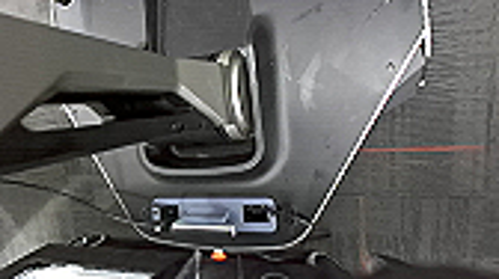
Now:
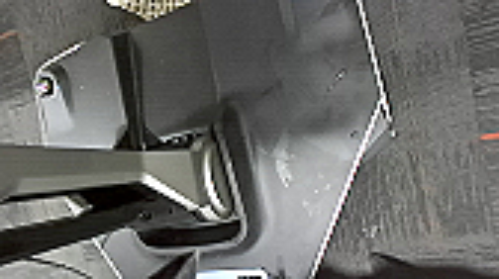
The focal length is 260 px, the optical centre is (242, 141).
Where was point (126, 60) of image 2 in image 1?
out of view
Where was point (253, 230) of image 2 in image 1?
[269, 155]
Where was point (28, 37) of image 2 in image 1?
out of view
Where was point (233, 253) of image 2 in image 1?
[242, 179]
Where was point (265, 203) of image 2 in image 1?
[284, 131]
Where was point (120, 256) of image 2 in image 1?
[122, 176]
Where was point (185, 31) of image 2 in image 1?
out of view
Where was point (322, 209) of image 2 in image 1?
[342, 141]
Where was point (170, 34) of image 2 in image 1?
out of view
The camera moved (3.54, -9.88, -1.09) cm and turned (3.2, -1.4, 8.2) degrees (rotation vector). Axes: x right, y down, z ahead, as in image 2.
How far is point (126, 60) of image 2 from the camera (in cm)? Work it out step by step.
Same point in image 1: out of view, so can't triangulate
Depth by eye ≈ 50.4 cm
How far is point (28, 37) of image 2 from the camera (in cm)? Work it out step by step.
Same point in image 1: out of view, so can't triangulate
Depth by eye ≈ 88.4 cm
